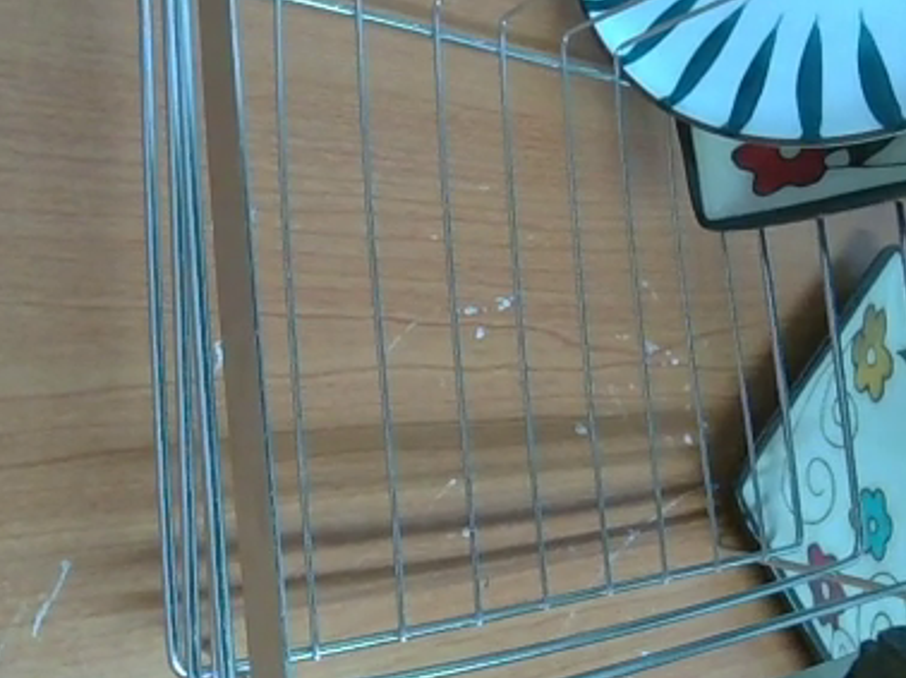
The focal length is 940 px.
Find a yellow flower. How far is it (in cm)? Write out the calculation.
Location: (873, 358)
Opposite edges: (868, 308), (876, 401)
Size in pixels = √((876 − 868)² + (401 − 308)²) = 93 px
True size ≈ 4.9 cm
Depth = focal length × true size / size in pixels = 940 × 4.9 / 93 = 49.5 cm
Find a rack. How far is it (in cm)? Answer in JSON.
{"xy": [468, 379], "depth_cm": 33.7}
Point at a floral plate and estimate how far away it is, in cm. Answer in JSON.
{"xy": [883, 542], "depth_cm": 46.3}
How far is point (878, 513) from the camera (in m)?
0.47
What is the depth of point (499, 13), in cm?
37.4
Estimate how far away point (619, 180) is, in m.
0.40
